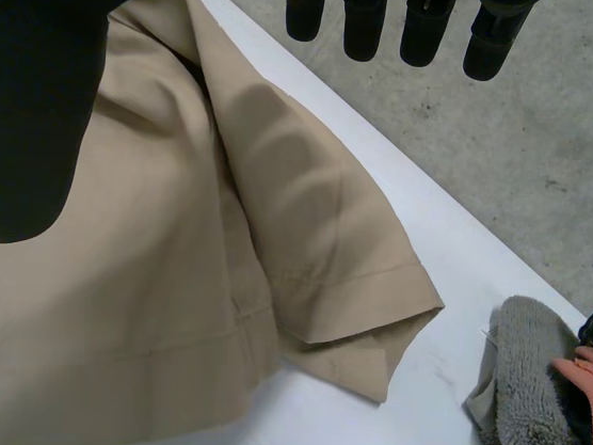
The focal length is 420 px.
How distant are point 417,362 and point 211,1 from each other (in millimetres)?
654

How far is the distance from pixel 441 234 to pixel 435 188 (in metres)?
0.123

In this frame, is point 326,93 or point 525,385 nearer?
point 525,385

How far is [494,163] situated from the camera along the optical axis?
0.616m

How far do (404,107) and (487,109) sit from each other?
0.393ft

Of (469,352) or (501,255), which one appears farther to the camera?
(501,255)

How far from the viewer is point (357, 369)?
264 millimetres

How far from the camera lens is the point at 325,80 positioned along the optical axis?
706 millimetres

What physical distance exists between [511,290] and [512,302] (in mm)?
124

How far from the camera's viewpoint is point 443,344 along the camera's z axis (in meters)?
0.349

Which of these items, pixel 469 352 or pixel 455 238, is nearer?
pixel 469 352

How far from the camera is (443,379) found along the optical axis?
0.318m

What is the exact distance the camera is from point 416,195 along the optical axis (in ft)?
1.938

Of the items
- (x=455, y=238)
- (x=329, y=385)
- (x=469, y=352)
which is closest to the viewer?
(x=329, y=385)

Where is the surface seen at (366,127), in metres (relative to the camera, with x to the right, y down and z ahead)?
(0.110, -0.150, 0.663)

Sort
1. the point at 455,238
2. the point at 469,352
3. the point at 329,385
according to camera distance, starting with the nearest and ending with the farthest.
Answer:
the point at 329,385 < the point at 469,352 < the point at 455,238

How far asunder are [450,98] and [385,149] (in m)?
0.119

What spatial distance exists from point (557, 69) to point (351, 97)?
0.289 m

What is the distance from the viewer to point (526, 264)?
63.4 centimetres

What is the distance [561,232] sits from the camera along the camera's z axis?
60.0 centimetres

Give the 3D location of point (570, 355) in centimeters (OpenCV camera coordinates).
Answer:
(22.0, 10.7, 34.5)

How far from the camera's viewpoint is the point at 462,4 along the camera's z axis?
1.897 feet

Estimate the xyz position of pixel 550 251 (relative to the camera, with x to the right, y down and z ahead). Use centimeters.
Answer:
(36.7, 4.1, 61.4)
